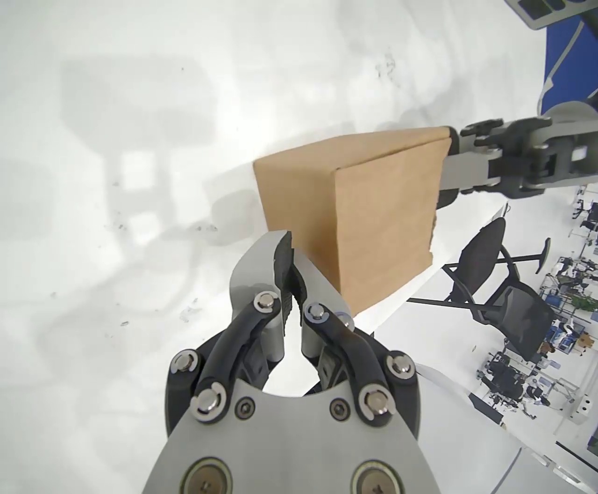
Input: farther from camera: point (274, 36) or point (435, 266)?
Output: point (435, 266)
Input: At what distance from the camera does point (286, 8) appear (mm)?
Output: 123 mm
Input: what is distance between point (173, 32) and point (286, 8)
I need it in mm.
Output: 70 mm
